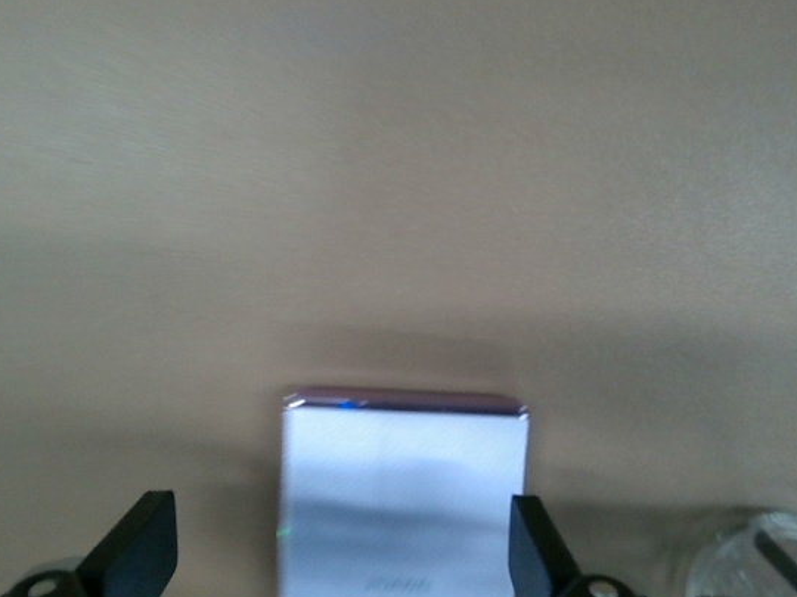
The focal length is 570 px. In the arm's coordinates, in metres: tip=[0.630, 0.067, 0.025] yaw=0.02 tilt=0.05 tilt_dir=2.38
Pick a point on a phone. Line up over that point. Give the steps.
Phone: at (400, 482)
Spot straight below the gripper: (352, 488)
Offset right in the image: about 0.015 m
Offset up in the image: about 0.002 m
Image right, in the arm's axes = (cos(yaw), sin(yaw)) = (cos(0.02), sin(0.02)) = (1.000, 0.020)
Image up, in the arm's axes = (-sin(yaw), cos(yaw)) = (-0.020, 1.000)
Move = offset right * image right + offset up * image up = 0.015 * (1.000, 0.020) + 0.002 * (-0.020, 1.000) = (0.015, 0.002) m
Goal = tip + move = (0.630, 0.067) + (0.015, 0.002) = (0.645, 0.069) m
Distance to move = sqrt(0.015^2 + 0.002^2) = 0.015 m
Lined up to begin with (within 0.02 m)? 0.015 < 0.02, so yes
